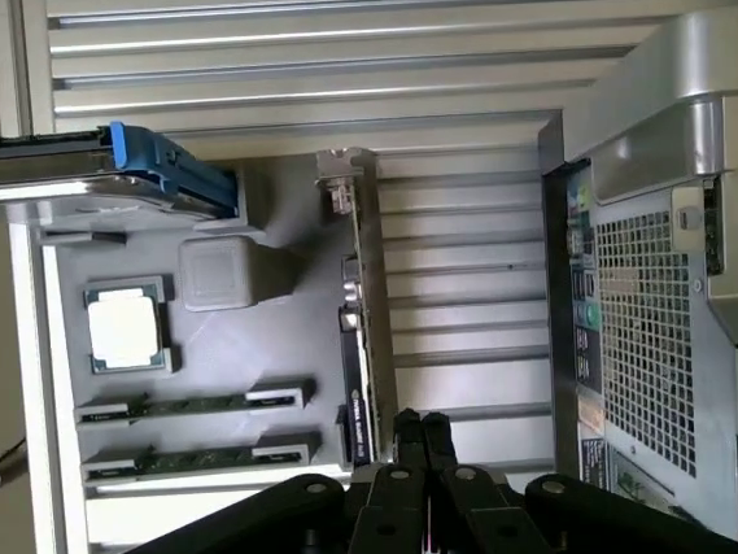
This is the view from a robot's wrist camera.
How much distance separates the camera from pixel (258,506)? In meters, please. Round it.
0.09
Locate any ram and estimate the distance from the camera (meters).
(195,401), 0.33 m
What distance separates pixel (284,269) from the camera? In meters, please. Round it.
0.31
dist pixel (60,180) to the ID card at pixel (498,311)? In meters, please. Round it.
Not visible.
